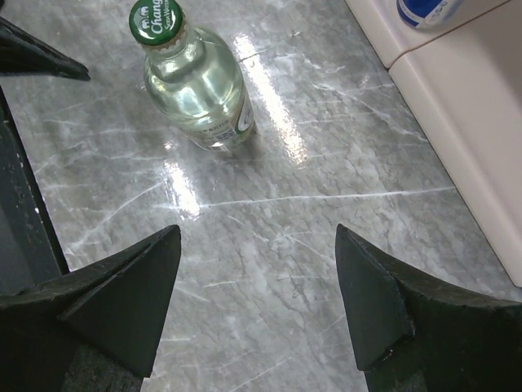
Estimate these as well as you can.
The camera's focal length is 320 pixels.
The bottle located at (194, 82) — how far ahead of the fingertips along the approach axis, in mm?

around 91 mm

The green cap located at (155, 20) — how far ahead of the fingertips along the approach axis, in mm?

around 82 mm

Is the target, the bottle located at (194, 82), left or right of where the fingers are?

left

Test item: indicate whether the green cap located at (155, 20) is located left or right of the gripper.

left

